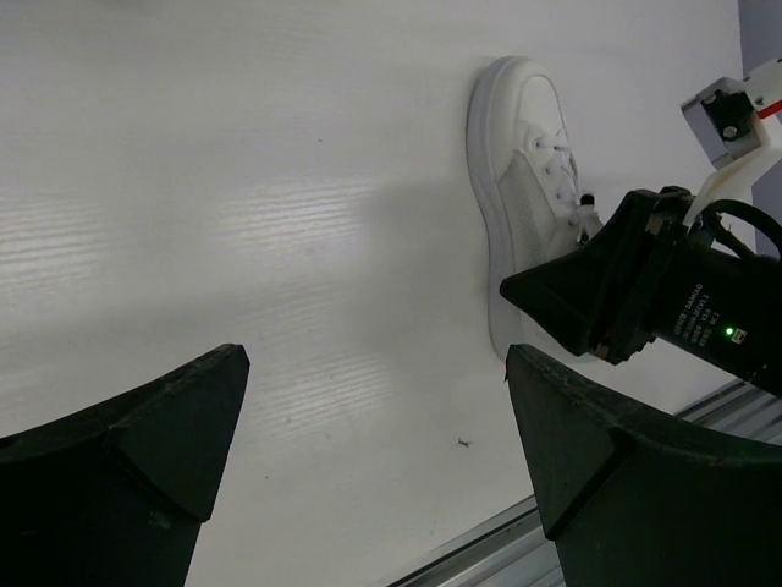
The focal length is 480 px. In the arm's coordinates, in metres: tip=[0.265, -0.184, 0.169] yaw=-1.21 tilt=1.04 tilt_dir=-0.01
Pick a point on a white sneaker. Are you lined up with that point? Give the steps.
White sneaker: at (519, 155)
Going straight down, the gripper lands at: (247, 338)
Gap right in the image ≈ 0.189 m
Gap up in the image ≈ 0.133 m
Image right, in the arm's axes = (cos(yaw), sin(yaw)) = (cos(-1.21), sin(-1.21)) = (0.353, -0.936)
Image up, in the arm's axes = (-sin(yaw), cos(yaw)) = (0.936, 0.353)
Move = gap right * image right + gap up * image up = 0.189 * (0.353, -0.936) + 0.133 * (0.936, 0.353) = (0.191, -0.130) m
Goal = tip + move = (0.265, -0.184) + (0.191, -0.130) = (0.456, -0.314) m
Length of the move = sqrt(0.191^2 + (-0.130)^2) = 0.231 m
Lined up (within 0.02 m)? 0.231 >= 0.02, so no
